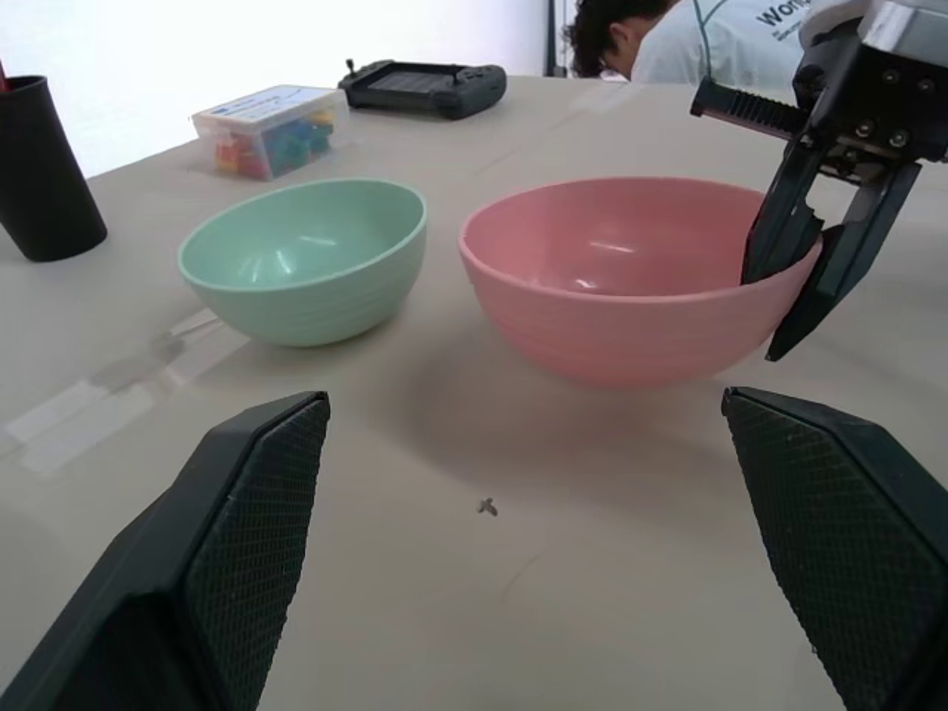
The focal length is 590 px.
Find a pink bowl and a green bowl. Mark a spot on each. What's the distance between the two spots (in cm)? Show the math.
Pink bowl: pixel (608, 277), depth ≈ 29.9 cm
Green bowl: pixel (304, 265), depth ≈ 37.0 cm
Gap across the image ≈ 17.7 cm
Depth gap = 37.0 - 29.9 = 7.1 cm
Distance = √(gap across the image² + depth gap²) = √(17.7² + 7.1²) = 19.1 cm
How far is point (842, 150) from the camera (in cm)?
20.8
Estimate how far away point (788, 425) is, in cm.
8.3
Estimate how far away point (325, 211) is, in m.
0.371
